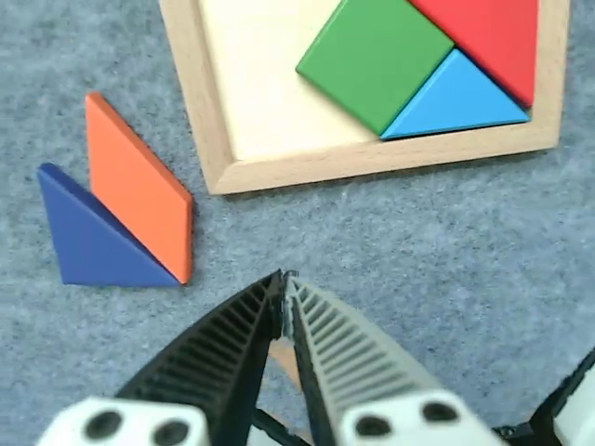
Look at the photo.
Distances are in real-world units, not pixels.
Give me the direct distance from the spot at pixel 315,27 to the spot at pixel 215,236. Round it. Reply in plain English. Somewhere around 8 centimeters.
the spot at pixel 378,286 vs the spot at pixel 399,43, which is further away
Reply in plain English. That would be the spot at pixel 378,286.
The spot at pixel 464,48 is how far from the camera? Round it. Reply in plain English. It's roughly 13 centimeters from the lens.
Give me the range from the camera to the spot at pixel 563,405. Round it. Reply in plain English. Maybe 19 centimeters.
Not the pixel distance, the real one: how far is the spot at pixel 378,286 from the spot at pixel 464,48? Round it. Reply in plain English. That's roughly 9 centimeters.
depth of the spot at pixel 94,106
Round it. Reply in plain English. Depth: 14 centimeters.
How far from the camera would you say the spot at pixel 315,27 is? Round it. Reply in plain English. The spot at pixel 315,27 sits about 13 centimeters away.
